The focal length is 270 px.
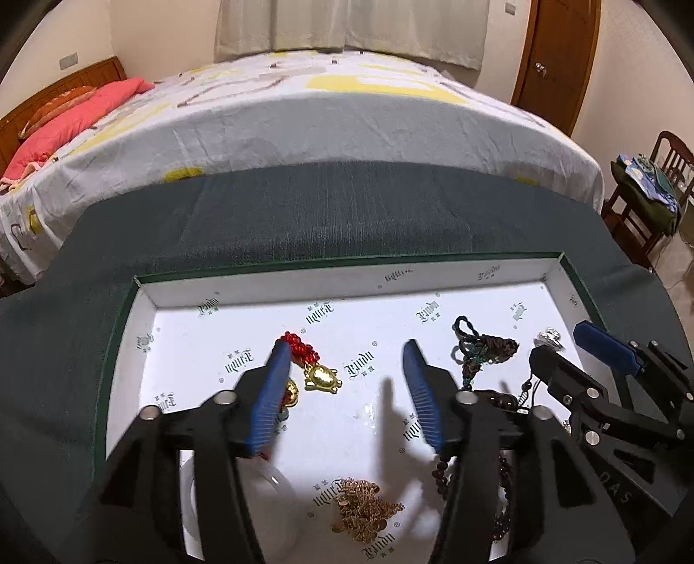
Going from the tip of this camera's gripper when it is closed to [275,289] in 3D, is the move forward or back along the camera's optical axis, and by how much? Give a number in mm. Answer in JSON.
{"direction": "forward", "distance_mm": 32}

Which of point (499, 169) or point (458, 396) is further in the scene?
point (499, 169)

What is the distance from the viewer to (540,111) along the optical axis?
139.5cm

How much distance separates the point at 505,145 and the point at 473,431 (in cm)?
43.4

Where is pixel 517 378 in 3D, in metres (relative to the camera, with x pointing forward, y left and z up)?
(0.142, -0.112, -0.064)

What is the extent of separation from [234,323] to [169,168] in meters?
0.328

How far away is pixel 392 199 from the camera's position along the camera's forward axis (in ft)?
0.918

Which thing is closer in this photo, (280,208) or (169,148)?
(280,208)

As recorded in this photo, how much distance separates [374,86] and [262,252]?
31.8cm

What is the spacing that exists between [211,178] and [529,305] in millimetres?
392

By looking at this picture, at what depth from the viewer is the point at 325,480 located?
108mm

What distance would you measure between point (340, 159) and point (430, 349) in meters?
0.288

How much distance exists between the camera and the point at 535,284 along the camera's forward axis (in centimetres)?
19.1

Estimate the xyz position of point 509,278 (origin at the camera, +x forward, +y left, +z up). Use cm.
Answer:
(18.4, -12.8, 0.2)

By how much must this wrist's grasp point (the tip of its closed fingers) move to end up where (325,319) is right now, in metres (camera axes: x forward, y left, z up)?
(0.036, 0.014, 0.010)

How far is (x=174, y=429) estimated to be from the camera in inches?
2.46

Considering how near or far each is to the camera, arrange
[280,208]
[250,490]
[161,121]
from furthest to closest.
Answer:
[161,121] → [280,208] → [250,490]

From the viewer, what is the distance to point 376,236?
24.0 cm

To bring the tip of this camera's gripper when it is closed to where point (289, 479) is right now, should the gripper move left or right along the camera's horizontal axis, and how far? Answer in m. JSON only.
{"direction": "left", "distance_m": 0.029}

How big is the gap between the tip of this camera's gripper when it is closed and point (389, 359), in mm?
35

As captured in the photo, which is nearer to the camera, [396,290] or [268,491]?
[268,491]

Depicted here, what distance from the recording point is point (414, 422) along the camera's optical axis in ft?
0.420

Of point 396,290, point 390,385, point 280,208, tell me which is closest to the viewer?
point 390,385

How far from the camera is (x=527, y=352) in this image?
154 mm

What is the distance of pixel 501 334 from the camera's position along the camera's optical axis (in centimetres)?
16.3

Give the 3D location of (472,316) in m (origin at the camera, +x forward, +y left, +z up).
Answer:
(0.171, -0.087, -0.025)

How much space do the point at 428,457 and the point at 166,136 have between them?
1.594ft
